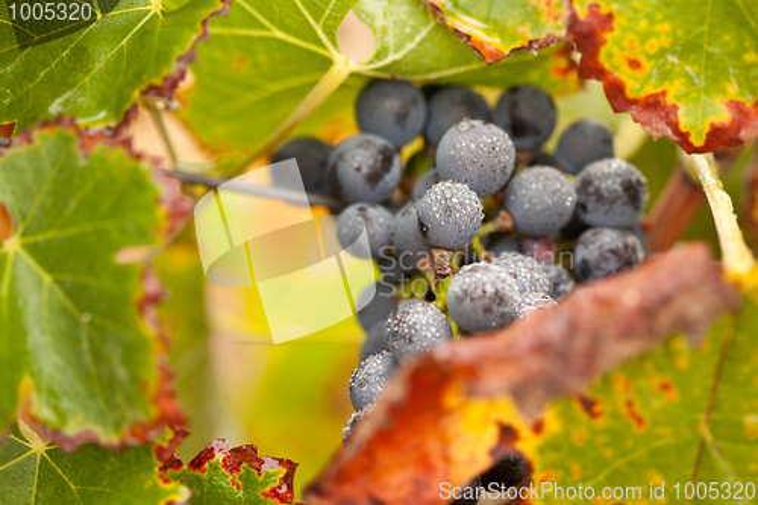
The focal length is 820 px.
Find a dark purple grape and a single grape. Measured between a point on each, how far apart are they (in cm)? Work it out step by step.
Dark purple grape: at (364, 169), depth ≈ 16.0 cm
Single grape: at (476, 156), depth ≈ 14.4 cm
Gap in the image plane ≈ 2.0 cm
Depth gap = 16.0 - 14.4 = 1.6 cm
Total distance = sqrt(gap in the image plane^2 + depth gap^2) = sqrt(2.0^2 + 1.6^2) = 2.6 cm
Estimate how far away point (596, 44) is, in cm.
14.7
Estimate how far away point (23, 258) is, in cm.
12.7
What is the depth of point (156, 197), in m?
0.127
